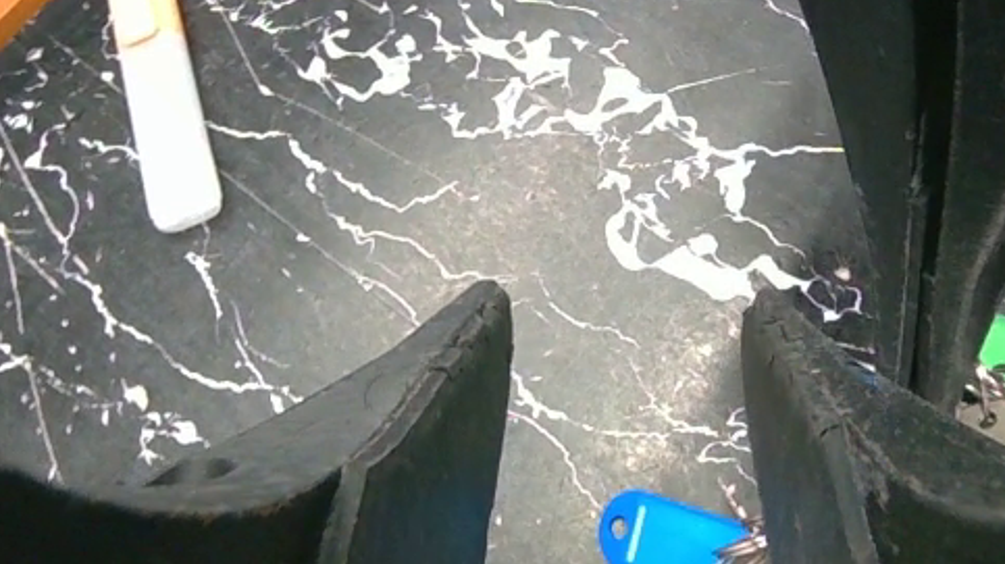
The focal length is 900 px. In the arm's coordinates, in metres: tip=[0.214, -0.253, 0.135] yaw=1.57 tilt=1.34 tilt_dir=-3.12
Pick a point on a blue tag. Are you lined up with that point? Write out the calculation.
Blue tag: at (662, 537)
Where the gripper would land, going straight down: (667, 442)
Offset right in the picture ≈ 0.000 m
Offset up in the picture ≈ -0.027 m
Picture right, in the arm's axes = (cos(yaw), sin(yaw)) = (cos(1.57), sin(1.57)) = (0.001, 1.000)
Picture up, in the arm's axes = (-sin(yaw), cos(yaw)) = (-1.000, 0.001)
Move = offset right × picture right + offset up × picture up = 0.000 × (0.001, 1.000) + (-0.027) × (-1.000, 0.001) = (0.027, 0.000) m
Target = tip + move = (0.214, -0.253) + (0.027, 0.000) = (0.241, -0.253) m
Distance to move = √(0.027² + 0.000²) = 0.027 m
Lined up (within 0.02 m)? 0.027 ≥ 0.02, so no
